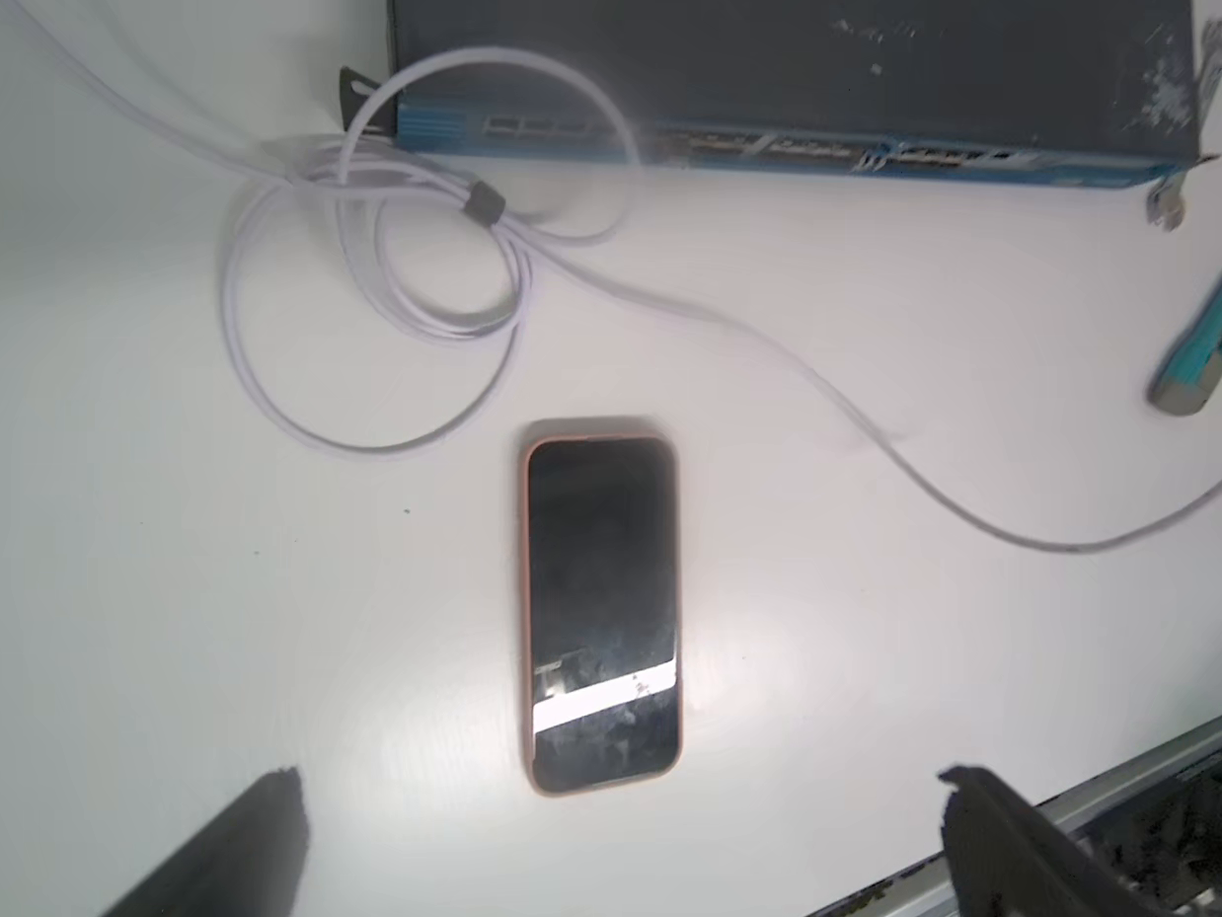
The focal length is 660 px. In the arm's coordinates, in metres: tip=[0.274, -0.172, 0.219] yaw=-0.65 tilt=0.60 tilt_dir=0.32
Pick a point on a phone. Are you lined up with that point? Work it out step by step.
Phone: at (600, 483)
Where the gripper would land if lowered vertically: (451, 554)
Gap right in the image ~ 0.064 m
Gap up in the image ~ 0.028 m
Image right, in the arm's axes = (cos(yaw), sin(yaw)) = (cos(-0.65), sin(-0.65)) = (0.796, -0.605)
Image up, in the arm's axes = (-sin(yaw), cos(yaw)) = (0.605, 0.796)
Move = gap right * image right + gap up * image up = 0.064 * (0.796, -0.605) + 0.028 * (0.605, 0.796) = (0.068, -0.016) m
New position = tip + move = (0.274, -0.172) + (0.068, -0.016) = (0.342, -0.188) m
Distance to move = sqrt(0.068**2 + (-0.016)**2) = 0.070 m
Lined up (within 0.02 m)? 0.070 >= 0.02, so no
